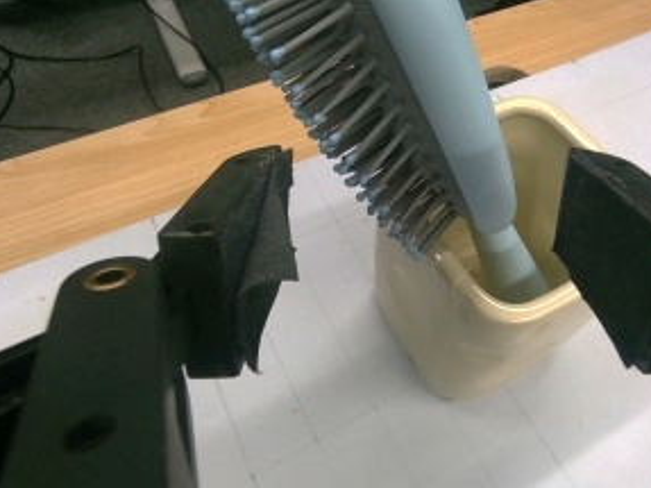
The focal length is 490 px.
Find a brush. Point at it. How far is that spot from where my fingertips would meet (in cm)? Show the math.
Where the fingertips would meet: pixel (421, 194), depth ~ 10.8 cm
Brush: pixel (348, 10), depth ~ 9.3 cm
Ahead = object depth - fingertip depth = 9.3 - 10.8 = -1.5 cm
Right of the fingertips ~ -1.4 cm
Down from the fingertips ~ -3.4 cm
Straight-line distance = sqrt(ahead**2 + right**2 + down**2) = sqrt((-1.5)**2 + (-1.4)**2 + (-3.4)**2) = 4.0 cm
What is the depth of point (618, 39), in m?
0.433
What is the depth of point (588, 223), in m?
0.102
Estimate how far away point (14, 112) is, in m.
1.169
